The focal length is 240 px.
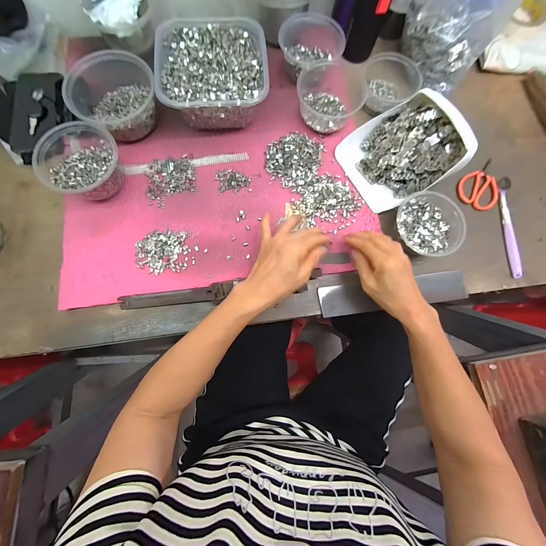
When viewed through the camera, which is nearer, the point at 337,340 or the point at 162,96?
the point at 162,96

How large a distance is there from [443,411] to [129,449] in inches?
14.57

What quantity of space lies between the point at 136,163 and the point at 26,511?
581 mm

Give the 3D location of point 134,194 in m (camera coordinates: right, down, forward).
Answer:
(-0.230, -0.130, 0.393)

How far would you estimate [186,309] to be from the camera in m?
0.370

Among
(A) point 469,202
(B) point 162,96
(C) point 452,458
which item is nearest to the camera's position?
(C) point 452,458

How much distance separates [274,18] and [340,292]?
510 millimetres

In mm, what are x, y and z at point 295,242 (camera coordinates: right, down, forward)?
(30, -41, 312)

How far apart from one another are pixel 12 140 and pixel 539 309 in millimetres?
1559

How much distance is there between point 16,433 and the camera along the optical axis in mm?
778

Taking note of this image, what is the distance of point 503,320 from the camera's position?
635 millimetres

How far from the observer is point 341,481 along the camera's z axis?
254 millimetres

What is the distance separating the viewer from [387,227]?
1.295ft

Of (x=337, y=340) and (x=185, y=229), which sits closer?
(x=185, y=229)

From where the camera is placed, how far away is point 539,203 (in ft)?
1.411

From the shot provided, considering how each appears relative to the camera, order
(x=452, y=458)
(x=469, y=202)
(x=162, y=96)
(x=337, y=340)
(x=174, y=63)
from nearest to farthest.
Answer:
(x=452, y=458) < (x=162, y=96) < (x=174, y=63) < (x=469, y=202) < (x=337, y=340)

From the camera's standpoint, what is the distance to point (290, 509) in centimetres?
23.3

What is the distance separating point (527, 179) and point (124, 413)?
2.415 feet

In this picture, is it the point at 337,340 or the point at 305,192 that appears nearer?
the point at 305,192

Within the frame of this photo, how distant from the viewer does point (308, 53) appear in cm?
45.1

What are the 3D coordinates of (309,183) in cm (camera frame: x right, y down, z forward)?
(6.3, -15.3, 40.5)

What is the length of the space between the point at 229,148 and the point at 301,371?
2.015ft

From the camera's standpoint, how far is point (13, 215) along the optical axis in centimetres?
38.0
